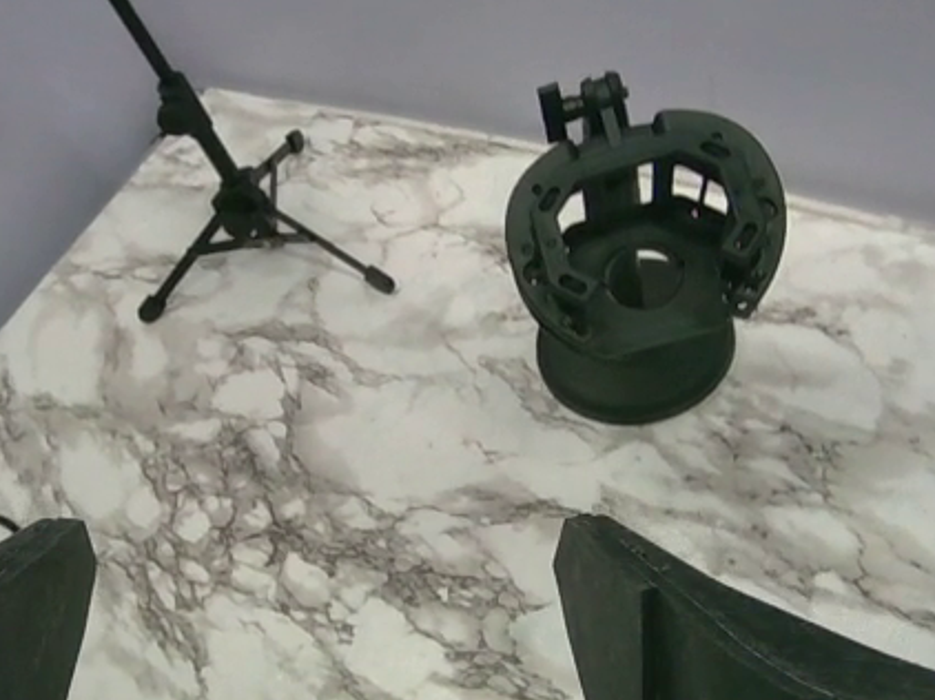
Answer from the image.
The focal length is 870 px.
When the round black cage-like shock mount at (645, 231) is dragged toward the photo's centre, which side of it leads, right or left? left
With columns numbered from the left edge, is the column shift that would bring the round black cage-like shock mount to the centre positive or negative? negative
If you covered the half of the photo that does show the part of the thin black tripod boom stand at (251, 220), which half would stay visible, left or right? right
